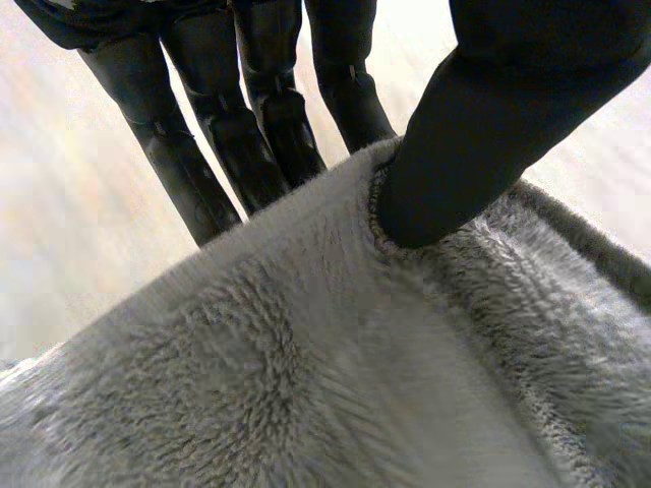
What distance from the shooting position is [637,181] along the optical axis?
2.184ft

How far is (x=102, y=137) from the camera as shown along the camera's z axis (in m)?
0.53

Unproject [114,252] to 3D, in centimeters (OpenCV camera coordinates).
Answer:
(-27.8, 0.7, 52.0)

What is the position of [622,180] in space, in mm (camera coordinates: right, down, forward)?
(493, -112, 661)

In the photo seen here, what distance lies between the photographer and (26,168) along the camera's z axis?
509 mm

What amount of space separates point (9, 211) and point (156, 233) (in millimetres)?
180

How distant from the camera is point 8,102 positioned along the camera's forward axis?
510mm

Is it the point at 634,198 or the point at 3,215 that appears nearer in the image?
the point at 3,215

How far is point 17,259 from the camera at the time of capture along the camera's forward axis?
501mm

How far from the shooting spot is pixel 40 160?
512 millimetres

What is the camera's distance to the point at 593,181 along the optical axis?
65.1 centimetres

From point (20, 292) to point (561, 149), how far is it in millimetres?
811

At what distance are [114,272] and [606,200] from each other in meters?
0.76

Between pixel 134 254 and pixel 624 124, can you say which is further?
pixel 624 124

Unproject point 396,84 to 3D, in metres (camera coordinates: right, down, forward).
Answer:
(0.106, -0.247, 0.604)

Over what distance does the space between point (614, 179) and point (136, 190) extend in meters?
0.74

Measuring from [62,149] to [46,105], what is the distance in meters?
0.06

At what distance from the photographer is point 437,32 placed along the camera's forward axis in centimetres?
62.1

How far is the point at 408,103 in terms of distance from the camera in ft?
1.99

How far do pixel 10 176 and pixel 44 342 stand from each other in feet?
0.71
